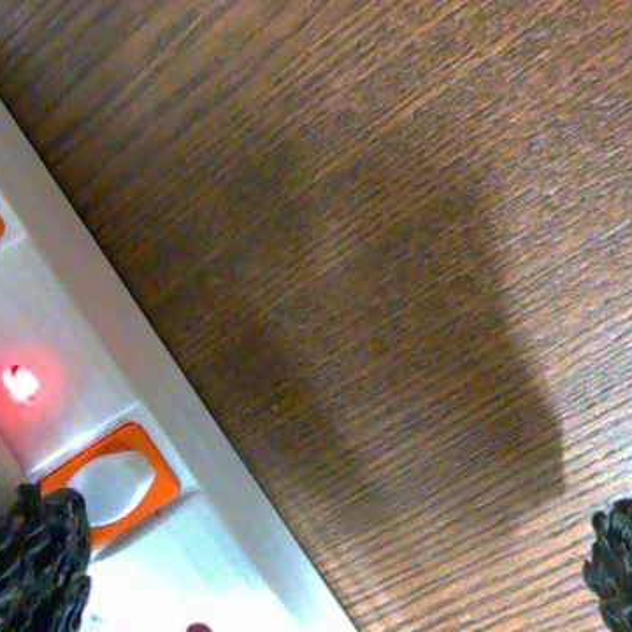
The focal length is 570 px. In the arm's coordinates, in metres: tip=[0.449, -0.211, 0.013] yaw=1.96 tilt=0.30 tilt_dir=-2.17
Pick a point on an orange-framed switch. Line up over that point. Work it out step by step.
Orange-framed switch: pixel (113, 483)
Going straight down, the gripper lands at: (367, 467)
Offset right in the picture: about -0.041 m
Offset up in the picture: about 0.005 m (as if seen from straight overhead; perspective puts the point's pixel below the landing spot)
Picture right, in the arm's axes = (cos(yaw), sin(yaw)) = (cos(1.96), sin(1.96)) = (-0.379, 0.925)
Picture up, in the arm's axes = (-sin(yaw), cos(yaw)) = (-0.925, -0.379)
Move = offset right * picture right + offset up * picture up = -0.041 * (-0.379, 0.925) + 0.005 * (-0.925, -0.379) = (0.011, -0.040) m
Goal = tip + move = (0.449, -0.211) + (0.011, -0.040) = (0.460, -0.251) m
Distance to move = sqrt(0.011^2 + (-0.040)^2) = 0.041 m
Lined up before the move (within 0.02 m)? 0.041 >= 0.02, so no
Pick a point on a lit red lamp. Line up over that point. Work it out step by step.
Lit red lamp: pixel (18, 381)
Going straight down, the gripper lands at: (367, 467)
Offset right in the picture: about -0.057 m
Offset up in the picture: about 0.022 m
Picture right, in the arm's axes = (cos(yaw), sin(yaw)) = (cos(1.96), sin(1.96)) = (-0.379, 0.925)
Picture up, in the arm's axes = (-sin(yaw), cos(yaw)) = (-0.925, -0.379)
Move = offset right * picture right + offset up * picture up = -0.057 * (-0.379, 0.925) + 0.022 * (-0.925, -0.379) = (0.001, -0.061) m
Goal = tip + move = (0.449, -0.211) + (0.001, -0.061) = (0.450, -0.272) m
Distance to move = sqrt(0.001^2 + (-0.061)^2) = 0.061 m
Lined up before the move (within 0.02 m)? 0.061 >= 0.02, so no
